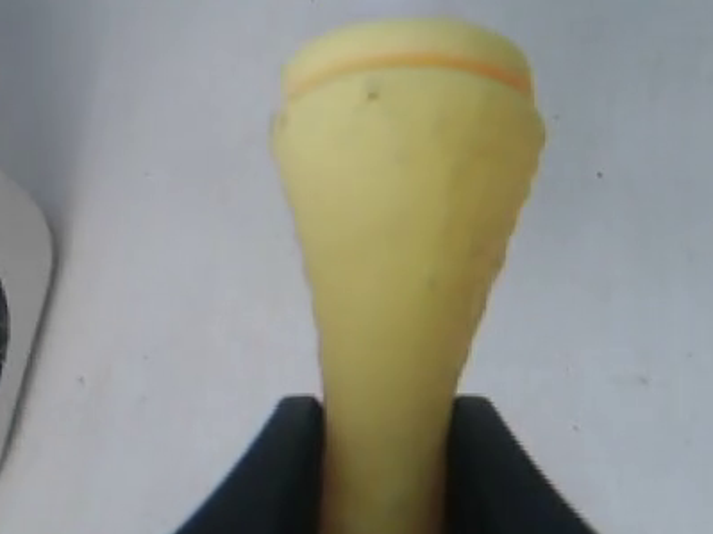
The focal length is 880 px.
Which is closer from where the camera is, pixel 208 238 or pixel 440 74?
pixel 440 74

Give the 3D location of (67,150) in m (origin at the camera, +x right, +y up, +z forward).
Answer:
(-0.135, 0.054, 0.413)

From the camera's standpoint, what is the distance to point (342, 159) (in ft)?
0.353

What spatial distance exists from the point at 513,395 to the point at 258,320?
107mm

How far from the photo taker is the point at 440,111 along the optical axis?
10.5 centimetres

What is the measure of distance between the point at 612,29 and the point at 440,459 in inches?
12.36

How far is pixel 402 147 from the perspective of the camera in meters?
0.105

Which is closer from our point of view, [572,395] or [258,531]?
[258,531]

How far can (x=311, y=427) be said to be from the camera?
0.107 meters

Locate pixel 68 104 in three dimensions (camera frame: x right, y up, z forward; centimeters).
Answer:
(-13.8, 7.8, 42.4)

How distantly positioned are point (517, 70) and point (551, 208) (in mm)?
243

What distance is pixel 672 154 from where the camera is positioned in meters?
0.345

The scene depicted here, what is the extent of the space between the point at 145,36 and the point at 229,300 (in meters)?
0.150

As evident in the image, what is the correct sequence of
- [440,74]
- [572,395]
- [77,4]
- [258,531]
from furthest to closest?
[77,4], [572,395], [440,74], [258,531]

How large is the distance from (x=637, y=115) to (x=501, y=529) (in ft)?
0.994

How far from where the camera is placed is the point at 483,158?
0.107m

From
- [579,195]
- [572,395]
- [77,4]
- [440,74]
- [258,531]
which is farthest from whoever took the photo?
[77,4]

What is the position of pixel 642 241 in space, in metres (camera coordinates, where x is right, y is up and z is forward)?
(0.110, 0.010, 0.335)

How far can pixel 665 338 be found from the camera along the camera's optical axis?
0.321 m

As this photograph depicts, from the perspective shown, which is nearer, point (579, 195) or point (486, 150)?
point (486, 150)

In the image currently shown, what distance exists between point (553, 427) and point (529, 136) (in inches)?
8.82

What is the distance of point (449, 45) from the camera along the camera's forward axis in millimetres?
109

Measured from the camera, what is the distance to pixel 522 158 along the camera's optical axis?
112mm
